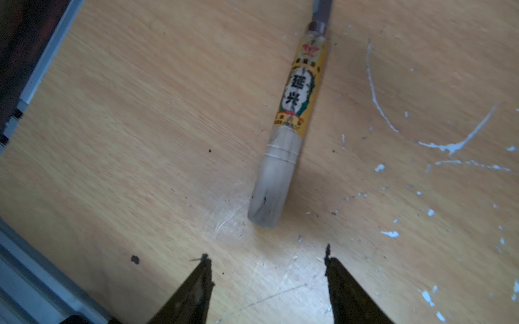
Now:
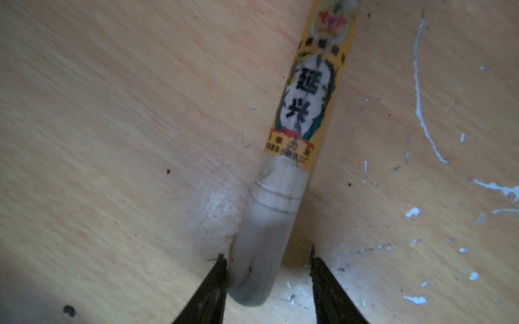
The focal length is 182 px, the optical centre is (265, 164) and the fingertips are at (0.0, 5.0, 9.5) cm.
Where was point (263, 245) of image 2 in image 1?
[273, 182]
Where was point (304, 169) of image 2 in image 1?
[298, 134]
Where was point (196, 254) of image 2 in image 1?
[228, 208]
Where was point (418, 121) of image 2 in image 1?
[375, 105]
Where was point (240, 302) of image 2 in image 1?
[258, 223]
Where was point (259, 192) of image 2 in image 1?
[269, 149]
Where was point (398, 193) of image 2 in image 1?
[367, 155]
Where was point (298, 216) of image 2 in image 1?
[297, 168]
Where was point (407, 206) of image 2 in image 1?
[375, 164]
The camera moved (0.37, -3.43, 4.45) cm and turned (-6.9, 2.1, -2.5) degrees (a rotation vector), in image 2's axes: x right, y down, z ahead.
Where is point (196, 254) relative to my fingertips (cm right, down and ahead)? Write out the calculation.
Match in image 1: (228, 208)
Lens distortion: small
Corrected for the turn = (228, 208) rotated by (6.9, -2.1, 2.5) degrees = (220, 184)
Parallax in y = 184 - 254 = -70 px
Pixels from centre = 184 - 164 = 20 px
Depth = (focal length * move down - pixels from centre * move ahead) / parallax = (182 * (-3.43) - 20 * 4.45) / (-70) = (-624.26 - 89) / (-70) = -713.26 / (-70) = 10.2 cm
Right of the camera: about -3.9 cm
Down from the camera: about 4.7 cm
From the fingertips = (right, down, depth) - fingertips = (-3.9, 4.7, 10.2) - (0.0, 5.0, 9.5) = (-3.9, -0.3, 0.7) cm
Would the fingertips close on that exact spot? maybe
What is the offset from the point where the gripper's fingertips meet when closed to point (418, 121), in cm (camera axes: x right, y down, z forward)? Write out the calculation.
Match in image 1: (375, 105)
Lens distortion: small
Corrected for the turn = (375, 105) rotated by (6.9, -2.1, 2.5) degrees = (374, 86)
Parallax in x = 374 - 418 = -44 px
Pixels from centre = 374 - 265 = 109 px
Depth = (focal length * move right - pixels from centre * move ahead) / parallax = (182 * 0.37 - 109 * 4.45) / (-44) = (67.34 - 485.05) / (-44) = -417.71 / (-44) = 9.5 cm
Right of the camera = (x - centre x) * depth / focal length = (418 - 265) * 9.5 / 182 = 8.0 cm
Down from the camera = (y - centre y) * depth / focal length = (121 - 164) * 9.5 / 182 = -2.2 cm
From the fingertips = (right, down, depth) - fingertips = (8.0, -2.2, 9.5) - (0.0, 5.0, 9.5) = (8.0, -7.2, 0.0) cm
Would the fingertips close on that exact spot? no
